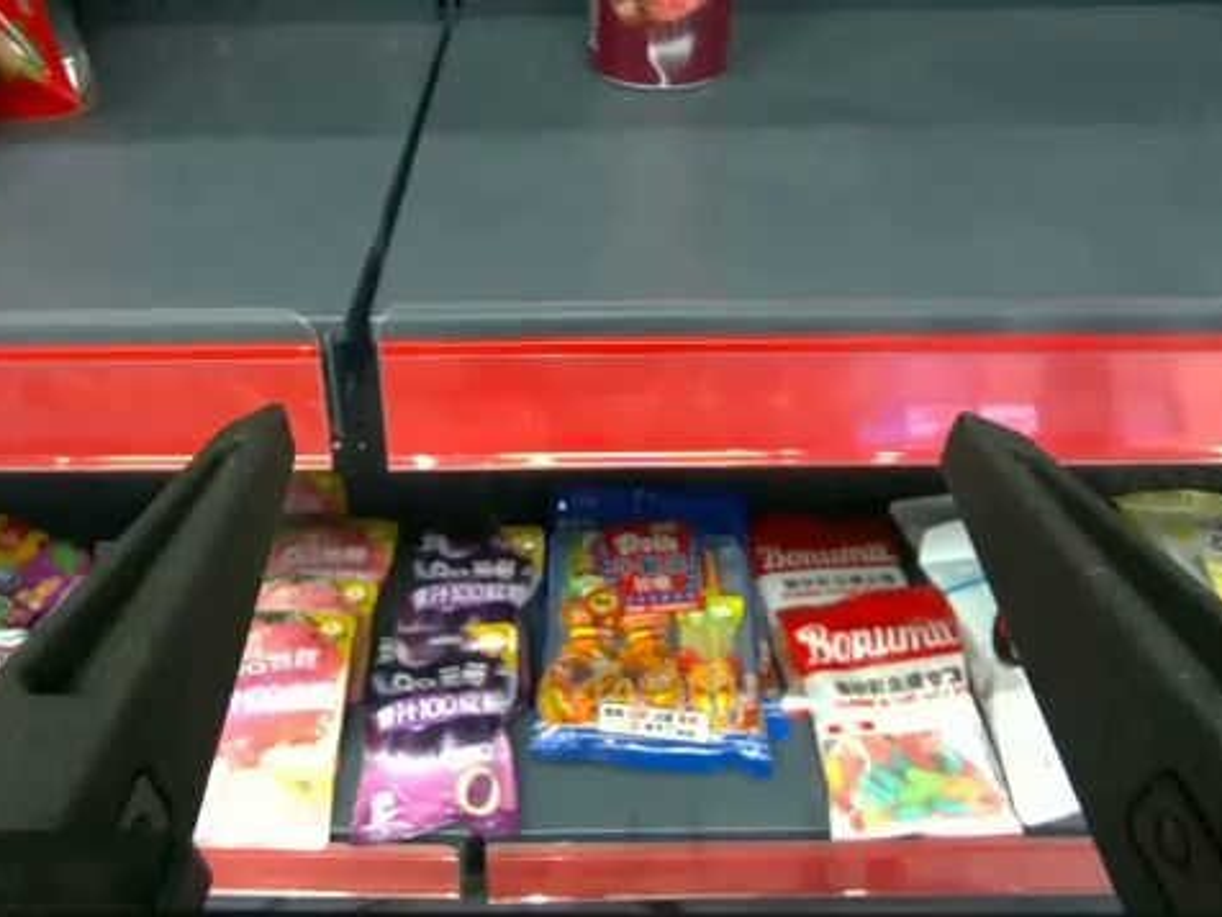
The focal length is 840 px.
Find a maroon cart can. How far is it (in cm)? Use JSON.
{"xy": [655, 37], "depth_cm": 37.1}
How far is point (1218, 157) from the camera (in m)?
0.326
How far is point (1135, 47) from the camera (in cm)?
41.3
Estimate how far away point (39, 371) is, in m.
0.261
